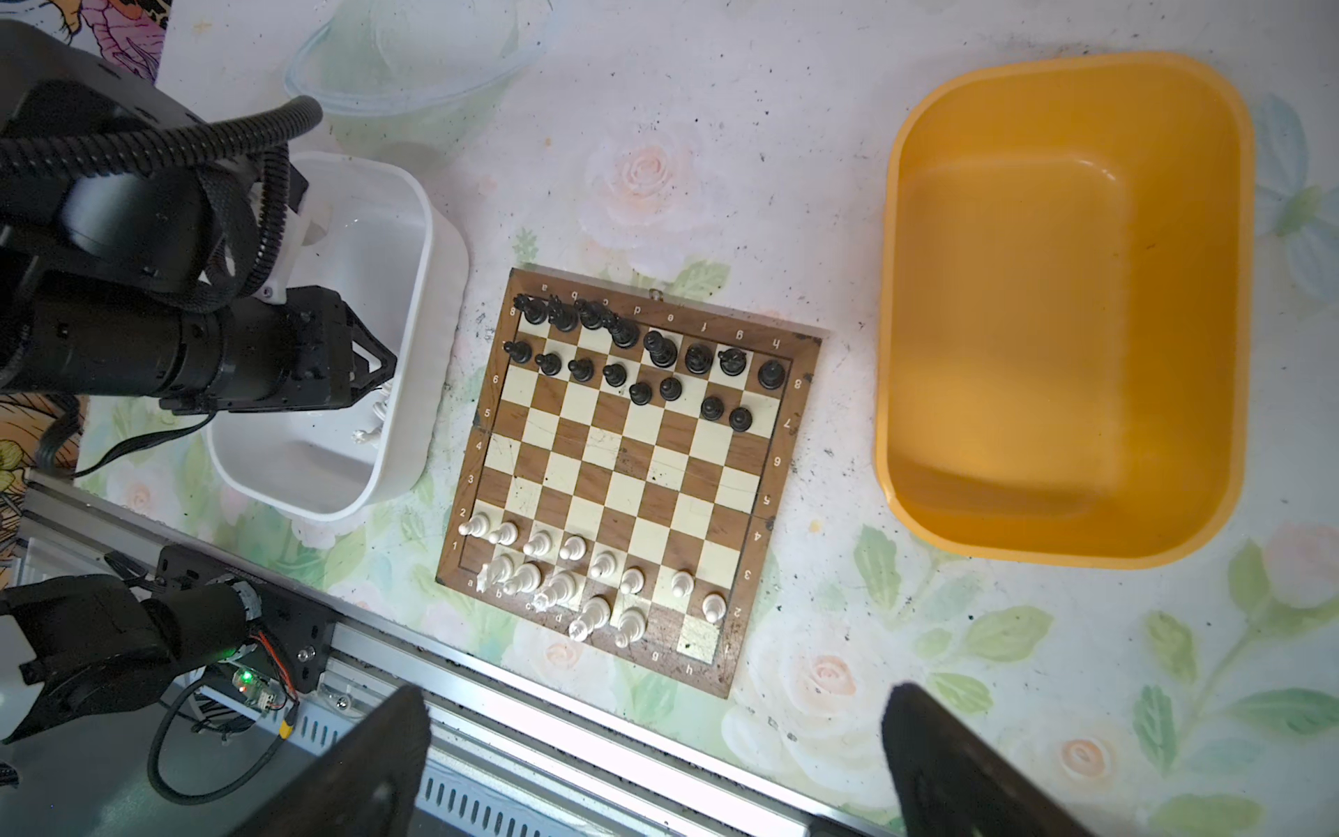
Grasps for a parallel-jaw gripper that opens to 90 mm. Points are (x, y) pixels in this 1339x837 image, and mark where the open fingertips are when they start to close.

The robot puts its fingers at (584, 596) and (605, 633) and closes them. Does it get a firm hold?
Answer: Yes

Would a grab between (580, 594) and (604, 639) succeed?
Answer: Yes

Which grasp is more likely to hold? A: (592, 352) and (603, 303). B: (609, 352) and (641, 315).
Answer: B

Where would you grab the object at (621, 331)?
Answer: [[606, 353], [642, 313]]

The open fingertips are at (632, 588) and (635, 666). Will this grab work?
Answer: Yes

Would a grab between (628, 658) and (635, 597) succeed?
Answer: Yes

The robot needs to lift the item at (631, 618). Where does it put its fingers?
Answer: [[630, 597], [636, 656]]

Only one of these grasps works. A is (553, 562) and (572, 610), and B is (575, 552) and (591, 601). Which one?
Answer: A

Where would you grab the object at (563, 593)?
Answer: [[554, 610], [568, 566]]

